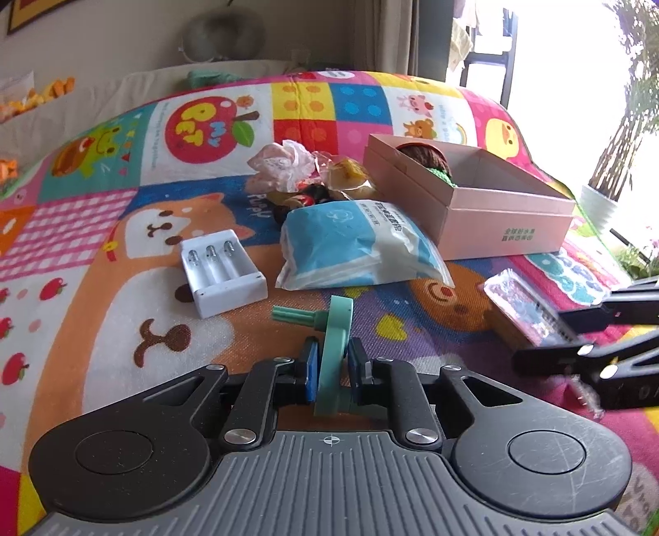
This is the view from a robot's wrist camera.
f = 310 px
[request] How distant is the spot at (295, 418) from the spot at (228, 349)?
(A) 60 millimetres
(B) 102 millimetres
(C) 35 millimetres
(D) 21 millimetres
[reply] A
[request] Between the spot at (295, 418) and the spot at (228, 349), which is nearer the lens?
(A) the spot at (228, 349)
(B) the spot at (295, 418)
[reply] B
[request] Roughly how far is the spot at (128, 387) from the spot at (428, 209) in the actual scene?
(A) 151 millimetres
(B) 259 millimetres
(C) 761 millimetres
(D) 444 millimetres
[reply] B
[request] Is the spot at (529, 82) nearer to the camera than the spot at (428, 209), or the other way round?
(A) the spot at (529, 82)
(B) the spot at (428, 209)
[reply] B
